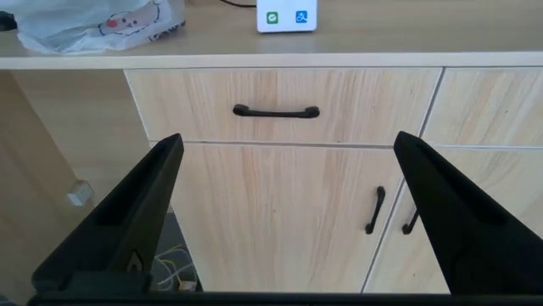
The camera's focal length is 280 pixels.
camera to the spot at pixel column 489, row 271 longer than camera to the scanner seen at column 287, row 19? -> No
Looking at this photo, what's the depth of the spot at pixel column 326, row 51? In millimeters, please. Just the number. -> 348
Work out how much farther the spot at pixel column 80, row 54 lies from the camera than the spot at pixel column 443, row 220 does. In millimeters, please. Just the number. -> 282
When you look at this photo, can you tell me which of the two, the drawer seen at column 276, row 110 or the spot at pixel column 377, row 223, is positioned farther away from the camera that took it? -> spot at pixel column 377, row 223
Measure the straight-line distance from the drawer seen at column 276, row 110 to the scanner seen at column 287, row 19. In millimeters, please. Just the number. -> 135
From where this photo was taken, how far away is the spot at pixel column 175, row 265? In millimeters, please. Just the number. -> 1081
